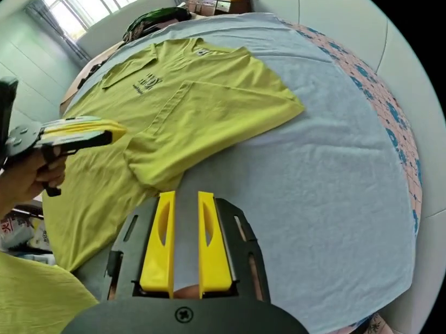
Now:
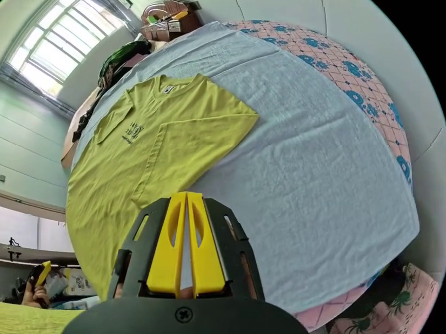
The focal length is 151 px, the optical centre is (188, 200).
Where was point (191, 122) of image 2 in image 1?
[223, 88]
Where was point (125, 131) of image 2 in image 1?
[138, 81]
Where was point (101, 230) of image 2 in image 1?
[77, 184]
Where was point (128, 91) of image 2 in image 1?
[155, 45]
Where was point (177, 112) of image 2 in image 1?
[207, 74]
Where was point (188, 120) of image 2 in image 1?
[220, 84]
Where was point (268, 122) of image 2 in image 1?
[312, 119]
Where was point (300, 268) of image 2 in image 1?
[308, 294]
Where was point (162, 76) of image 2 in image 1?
[199, 40]
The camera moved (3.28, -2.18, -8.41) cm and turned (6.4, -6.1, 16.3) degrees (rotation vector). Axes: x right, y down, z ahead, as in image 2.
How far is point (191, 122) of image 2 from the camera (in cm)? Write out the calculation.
Same point in image 1: (223, 88)
Lens distortion: too large to triangulate
Estimated depth ≈ 39.0 cm
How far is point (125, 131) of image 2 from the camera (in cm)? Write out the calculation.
Same point in image 1: (138, 81)
Lens distortion: too large to triangulate
Estimated depth ≈ 55.0 cm
